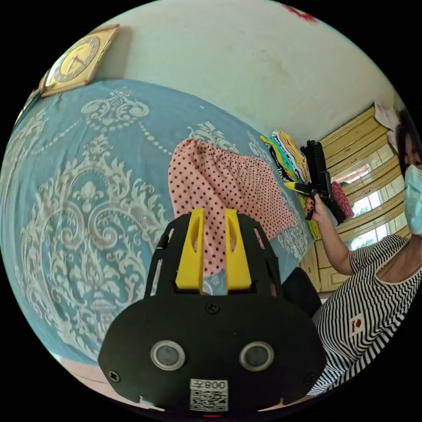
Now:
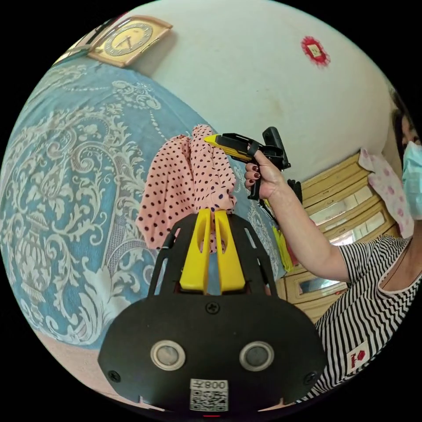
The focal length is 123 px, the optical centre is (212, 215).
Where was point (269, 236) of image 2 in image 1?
[296, 210]
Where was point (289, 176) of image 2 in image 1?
[308, 135]
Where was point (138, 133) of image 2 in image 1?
[139, 163]
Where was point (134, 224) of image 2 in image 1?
hidden
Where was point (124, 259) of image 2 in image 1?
hidden
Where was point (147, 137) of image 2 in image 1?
[151, 162]
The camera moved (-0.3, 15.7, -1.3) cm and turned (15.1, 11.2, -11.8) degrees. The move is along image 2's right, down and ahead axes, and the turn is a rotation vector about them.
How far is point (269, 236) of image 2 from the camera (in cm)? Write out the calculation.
In image 1: (296, 210)
Lens distortion: too large to triangulate
Depth by eye ≈ 99.4 cm
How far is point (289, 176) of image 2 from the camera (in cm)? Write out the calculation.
In image 1: (308, 135)
Lens distortion: too large to triangulate
Depth by eye ≈ 171.2 cm
